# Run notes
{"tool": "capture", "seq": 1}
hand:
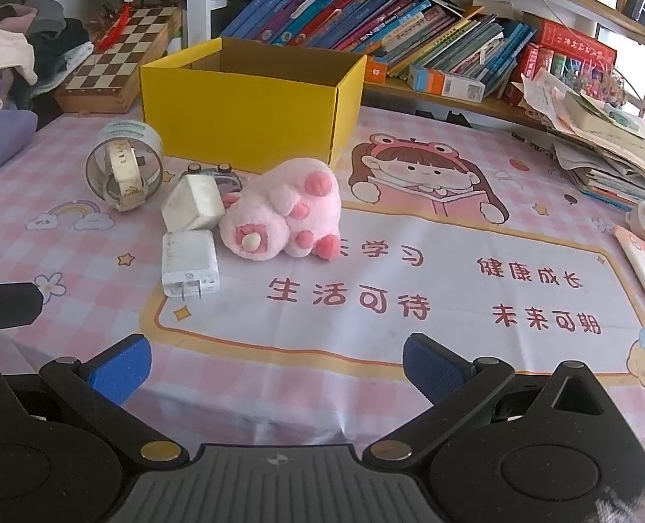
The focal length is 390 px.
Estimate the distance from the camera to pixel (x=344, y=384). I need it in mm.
254
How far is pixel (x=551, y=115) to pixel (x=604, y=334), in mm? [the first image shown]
370
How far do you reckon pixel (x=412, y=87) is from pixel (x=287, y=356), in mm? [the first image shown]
590
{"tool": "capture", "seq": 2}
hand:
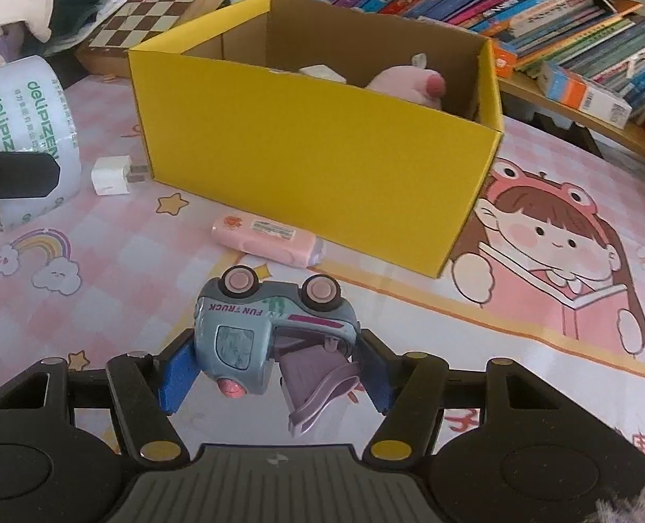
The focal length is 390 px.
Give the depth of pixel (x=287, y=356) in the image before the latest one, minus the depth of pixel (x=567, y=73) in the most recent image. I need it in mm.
-153
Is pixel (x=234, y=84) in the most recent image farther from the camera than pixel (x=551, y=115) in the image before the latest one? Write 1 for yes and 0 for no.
0
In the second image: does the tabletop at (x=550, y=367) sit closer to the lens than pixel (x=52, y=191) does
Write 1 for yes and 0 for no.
0
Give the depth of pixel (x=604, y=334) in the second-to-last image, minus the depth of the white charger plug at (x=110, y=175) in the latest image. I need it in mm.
47
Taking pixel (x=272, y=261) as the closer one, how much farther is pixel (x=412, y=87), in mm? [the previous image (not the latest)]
333
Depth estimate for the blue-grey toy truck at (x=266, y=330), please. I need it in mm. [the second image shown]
118
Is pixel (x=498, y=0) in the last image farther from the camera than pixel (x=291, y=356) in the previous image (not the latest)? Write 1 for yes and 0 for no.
1
